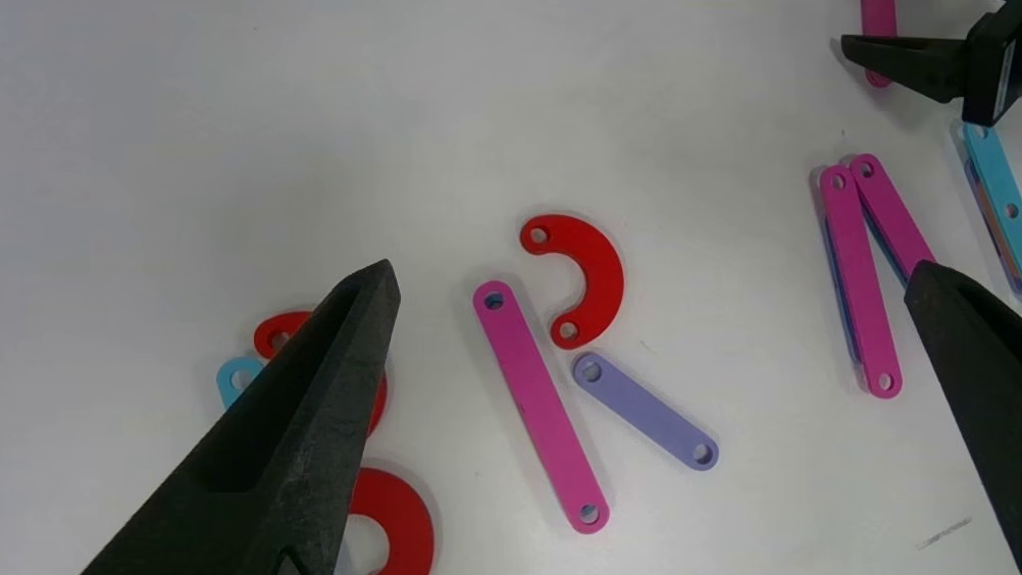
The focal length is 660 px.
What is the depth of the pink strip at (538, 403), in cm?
31.8
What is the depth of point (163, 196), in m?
0.304
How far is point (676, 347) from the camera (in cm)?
34.4
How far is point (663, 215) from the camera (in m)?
0.351
